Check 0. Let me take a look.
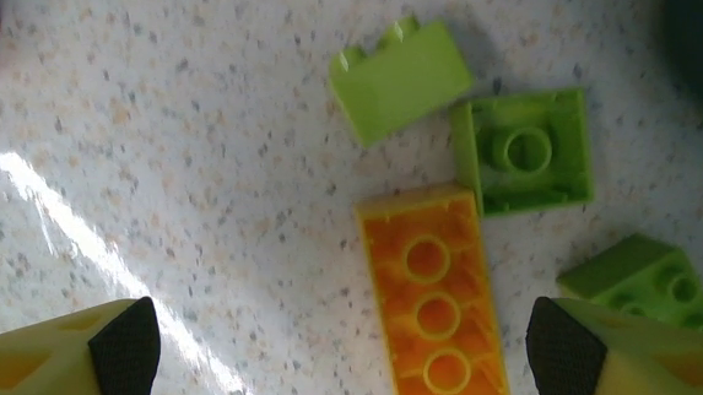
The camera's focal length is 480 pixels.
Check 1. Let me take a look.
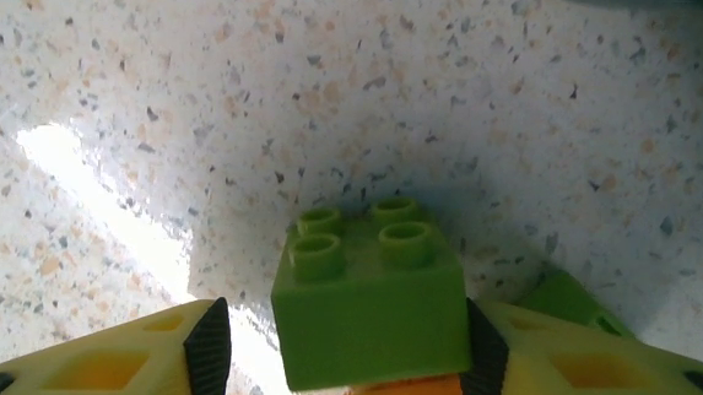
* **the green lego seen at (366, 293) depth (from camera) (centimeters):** 7.6
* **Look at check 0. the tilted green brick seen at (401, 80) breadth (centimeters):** 3.2
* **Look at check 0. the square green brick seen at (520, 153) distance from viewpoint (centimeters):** 13.2
